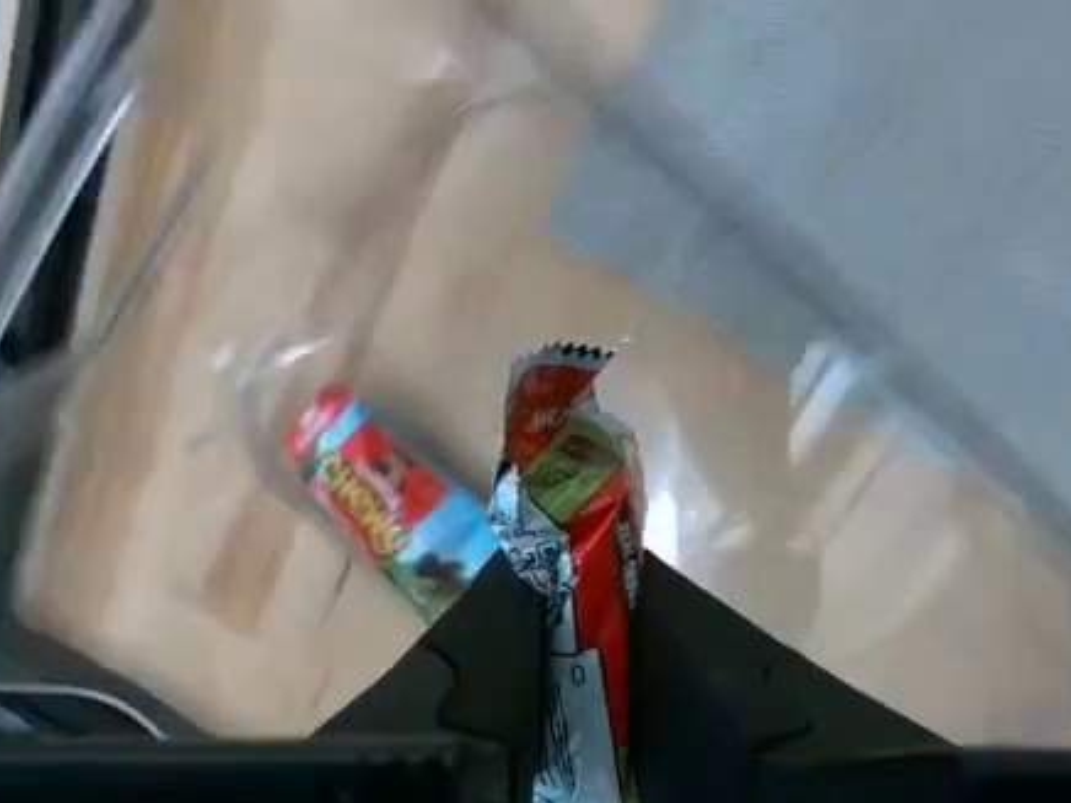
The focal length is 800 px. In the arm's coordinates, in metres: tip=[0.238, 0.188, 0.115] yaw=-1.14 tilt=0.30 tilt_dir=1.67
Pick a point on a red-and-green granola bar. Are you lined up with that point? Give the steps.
Red-and-green granola bar: pixel (573, 526)
Where the gripper would land: (590, 588)
Offset right in the image: about 0.003 m
Offset up in the image: about 0.018 m
Image right, in the arm's axes = (cos(yaw), sin(yaw)) = (cos(-1.14), sin(-1.14)) = (0.418, -0.909)
Image up, in the arm's axes = (-sin(yaw), cos(yaw)) = (0.909, 0.418)
Move = offset right * image right + offset up * image up = 0.003 * (0.418, -0.909) + 0.018 * (0.909, 0.418) = (0.018, 0.005) m
Goal = tip + move = (0.238, 0.188) + (0.018, 0.005) = (0.256, 0.193) m
Distance to move = sqrt(0.018^2 + 0.005^2) = 0.019 m
Lined up (within 0.02 m)? 0.019 < 0.02, so yes
